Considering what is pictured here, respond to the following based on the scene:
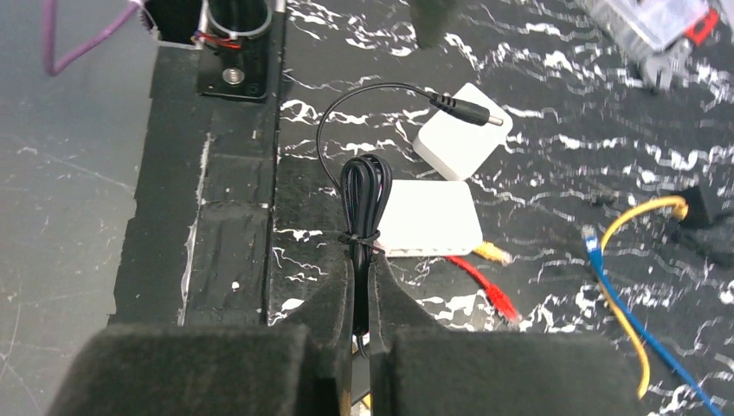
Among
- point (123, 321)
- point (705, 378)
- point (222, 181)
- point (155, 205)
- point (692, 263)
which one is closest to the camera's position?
point (123, 321)

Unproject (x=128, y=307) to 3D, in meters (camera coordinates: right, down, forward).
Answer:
(-0.194, 0.077, 0.301)

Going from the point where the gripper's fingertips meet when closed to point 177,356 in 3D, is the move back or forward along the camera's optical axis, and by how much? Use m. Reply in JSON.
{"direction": "back", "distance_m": 0.117}

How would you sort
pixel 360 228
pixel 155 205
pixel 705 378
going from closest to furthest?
pixel 360 228 → pixel 155 205 → pixel 705 378

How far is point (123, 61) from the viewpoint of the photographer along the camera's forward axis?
371 mm

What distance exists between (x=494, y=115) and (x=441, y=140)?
0.244 feet

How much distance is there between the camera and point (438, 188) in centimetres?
36.6

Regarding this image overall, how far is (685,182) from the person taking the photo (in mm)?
471

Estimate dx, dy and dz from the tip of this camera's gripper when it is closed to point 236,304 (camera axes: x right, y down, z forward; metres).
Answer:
(-0.105, 0.062, 0.172)

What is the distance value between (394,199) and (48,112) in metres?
0.327

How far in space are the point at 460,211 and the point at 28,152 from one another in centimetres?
39.2

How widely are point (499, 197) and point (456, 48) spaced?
20.0 centimetres

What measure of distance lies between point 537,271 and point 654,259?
154 mm

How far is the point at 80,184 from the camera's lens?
0.325 metres

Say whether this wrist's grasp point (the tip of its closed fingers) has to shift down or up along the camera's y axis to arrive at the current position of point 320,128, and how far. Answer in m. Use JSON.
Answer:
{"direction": "up", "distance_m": 0.103}

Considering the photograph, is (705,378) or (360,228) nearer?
(360,228)

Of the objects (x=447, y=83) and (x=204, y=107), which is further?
(x=447, y=83)

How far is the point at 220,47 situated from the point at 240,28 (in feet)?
0.096

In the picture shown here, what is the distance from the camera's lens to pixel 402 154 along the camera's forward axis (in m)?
0.401

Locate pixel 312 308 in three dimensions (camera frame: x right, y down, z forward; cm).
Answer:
(-1.3, 2.3, 8.9)

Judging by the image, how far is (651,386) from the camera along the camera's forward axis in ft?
1.215

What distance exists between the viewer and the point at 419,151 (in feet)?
1.313

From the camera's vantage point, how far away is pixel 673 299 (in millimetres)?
410

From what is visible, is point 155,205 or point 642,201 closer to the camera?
point 155,205

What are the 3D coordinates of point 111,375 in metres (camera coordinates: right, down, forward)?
(-0.022, 0.014, 0.031)

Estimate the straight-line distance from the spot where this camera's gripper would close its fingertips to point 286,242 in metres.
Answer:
0.207

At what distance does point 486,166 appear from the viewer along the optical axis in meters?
0.417
